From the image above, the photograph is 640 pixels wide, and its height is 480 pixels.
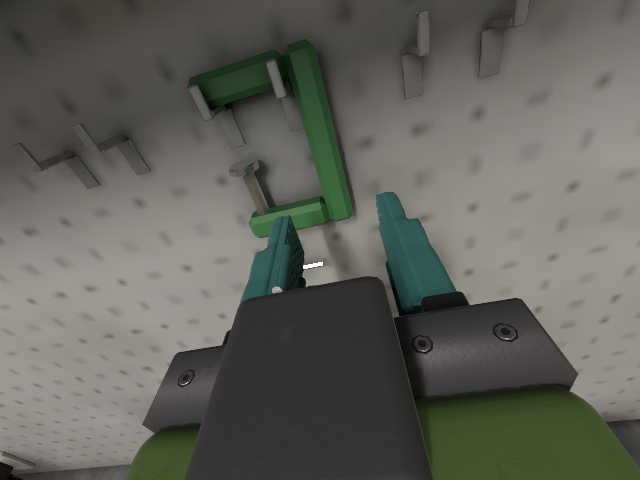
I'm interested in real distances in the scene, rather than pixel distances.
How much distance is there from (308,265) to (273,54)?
159 mm

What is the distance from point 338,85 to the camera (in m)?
0.180

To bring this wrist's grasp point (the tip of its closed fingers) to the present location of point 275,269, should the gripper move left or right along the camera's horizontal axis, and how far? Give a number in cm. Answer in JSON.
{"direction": "left", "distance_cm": 2.9}

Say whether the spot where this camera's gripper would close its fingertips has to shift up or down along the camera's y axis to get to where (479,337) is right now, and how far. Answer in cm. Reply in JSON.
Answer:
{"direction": "down", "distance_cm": 3.0}

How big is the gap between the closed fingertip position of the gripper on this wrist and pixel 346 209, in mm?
54

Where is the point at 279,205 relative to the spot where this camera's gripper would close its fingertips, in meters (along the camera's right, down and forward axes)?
(-0.044, -0.021, 0.075)

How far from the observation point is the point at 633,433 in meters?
0.454

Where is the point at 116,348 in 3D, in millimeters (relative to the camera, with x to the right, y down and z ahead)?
(-261, 139, 358)

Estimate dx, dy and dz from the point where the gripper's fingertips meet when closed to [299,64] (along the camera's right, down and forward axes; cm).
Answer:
(-2.1, -8.9, -0.3)

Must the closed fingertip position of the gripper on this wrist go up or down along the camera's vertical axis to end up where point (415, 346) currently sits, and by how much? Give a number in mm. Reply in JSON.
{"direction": "down", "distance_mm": 32}

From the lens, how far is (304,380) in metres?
0.042

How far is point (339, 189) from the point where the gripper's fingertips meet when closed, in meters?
0.050

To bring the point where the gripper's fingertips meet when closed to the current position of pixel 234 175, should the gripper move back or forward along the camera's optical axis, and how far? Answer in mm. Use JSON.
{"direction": "forward", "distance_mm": 35}

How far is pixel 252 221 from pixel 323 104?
0.100 meters

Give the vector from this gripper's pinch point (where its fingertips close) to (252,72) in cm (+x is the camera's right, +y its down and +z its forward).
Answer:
(-4.8, -8.6, -0.1)

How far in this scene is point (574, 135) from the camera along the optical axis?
0.197 m

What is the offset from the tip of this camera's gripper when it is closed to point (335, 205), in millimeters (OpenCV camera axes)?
(2, -17, 49)

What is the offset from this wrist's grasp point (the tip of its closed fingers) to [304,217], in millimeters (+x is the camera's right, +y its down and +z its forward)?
(-22, -9, 55)

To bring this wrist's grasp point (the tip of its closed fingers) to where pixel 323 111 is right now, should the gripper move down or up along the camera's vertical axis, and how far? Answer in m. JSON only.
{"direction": "up", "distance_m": 0.070}

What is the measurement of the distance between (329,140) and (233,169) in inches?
2.70
